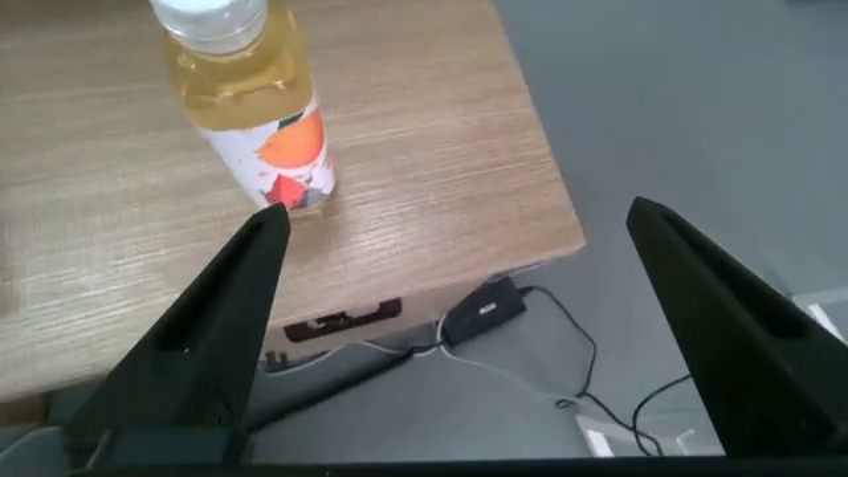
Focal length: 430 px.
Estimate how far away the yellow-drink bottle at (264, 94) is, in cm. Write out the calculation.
Physical span ≈ 5.8 cm
Opposite edges: (187, 115), (313, 82)
Span in pixels = √((313 - 187)² + (115 - 82)²) = 130 px
Distance = focal length · physical span / span in pixels = 430 · 5.8 / 130 = 19.2 cm
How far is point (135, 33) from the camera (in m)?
0.35
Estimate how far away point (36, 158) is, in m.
0.30
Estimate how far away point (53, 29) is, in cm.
33.6
